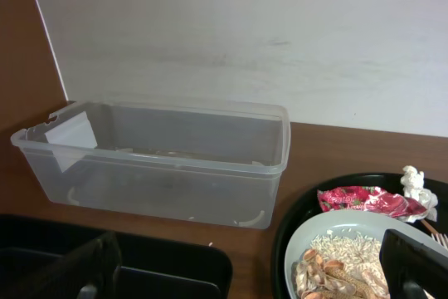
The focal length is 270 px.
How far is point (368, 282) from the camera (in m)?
0.247
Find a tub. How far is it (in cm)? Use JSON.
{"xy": [160, 158], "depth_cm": 28.4}
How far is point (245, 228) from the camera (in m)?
0.332
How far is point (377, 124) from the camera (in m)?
0.596
